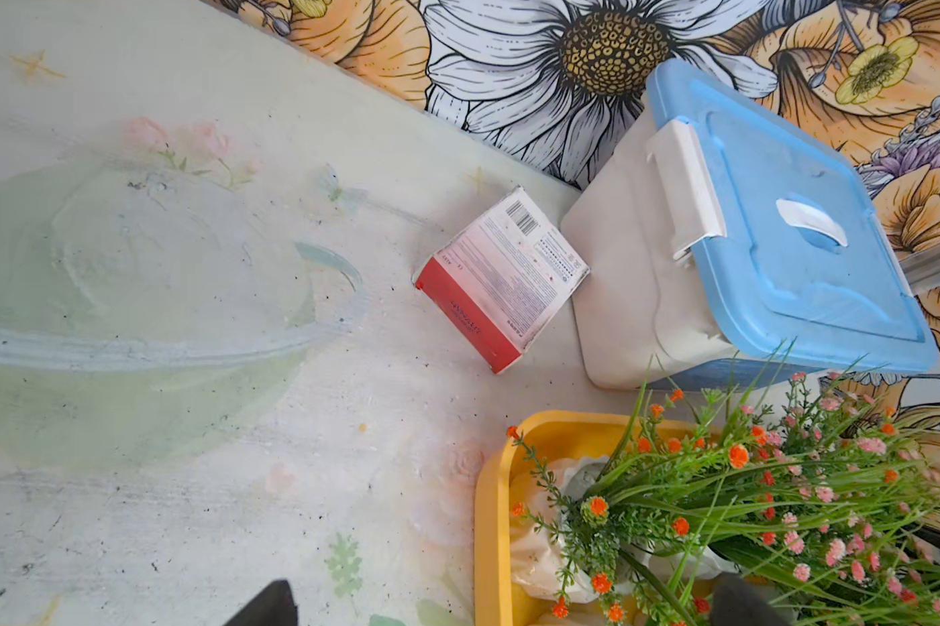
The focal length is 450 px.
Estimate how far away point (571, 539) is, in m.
0.27
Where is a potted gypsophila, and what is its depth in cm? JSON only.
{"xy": [799, 492], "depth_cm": 27.5}
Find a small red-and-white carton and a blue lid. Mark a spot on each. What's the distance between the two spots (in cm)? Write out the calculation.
Small red-and-white carton: at (504, 277), depth ≈ 38.0 cm
Blue lid: at (816, 293), depth ≈ 35.3 cm
Gap in the image plane ≈ 24.6 cm
Depth gap = 38.0 − 35.3 = 2.7 cm
Straight-line distance = √(gap in the image plane² + depth gap²) = √(24.6² + 2.7²) = 24.7 cm
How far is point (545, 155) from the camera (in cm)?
53.6
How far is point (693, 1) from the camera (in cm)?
39.2
